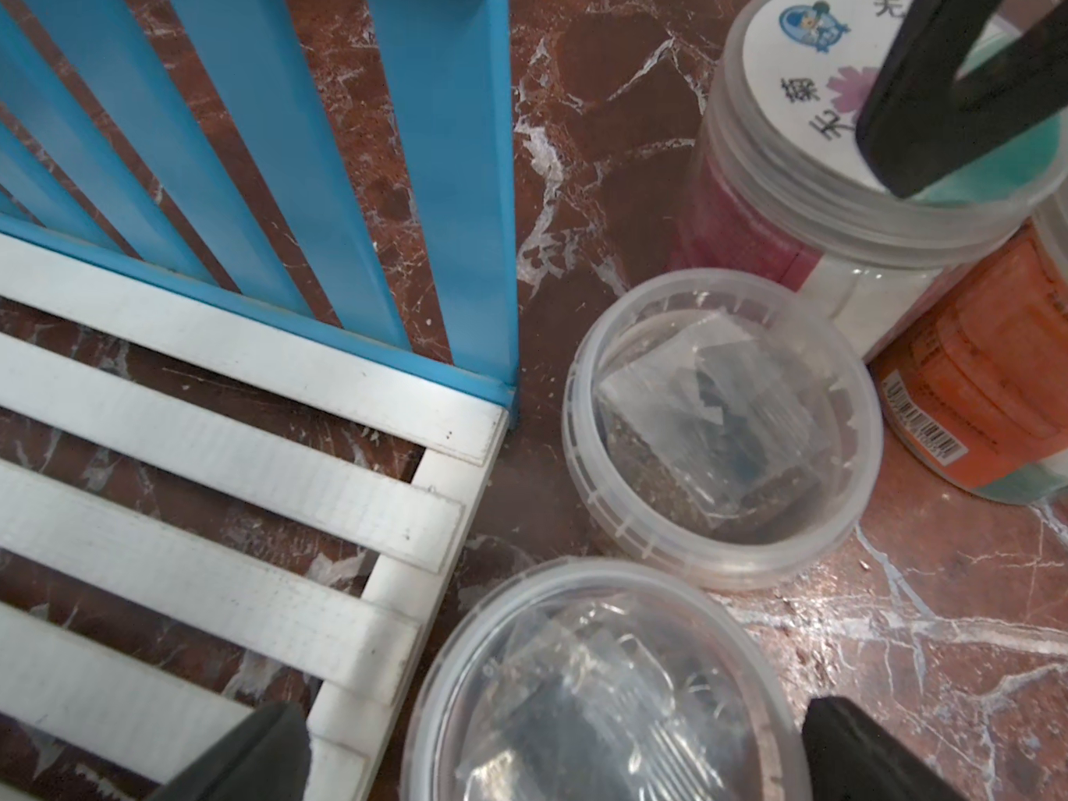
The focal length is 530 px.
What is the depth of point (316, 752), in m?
0.12
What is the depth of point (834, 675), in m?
0.15
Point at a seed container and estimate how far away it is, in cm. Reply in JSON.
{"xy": [606, 741], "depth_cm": 9.3}
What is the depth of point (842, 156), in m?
0.12
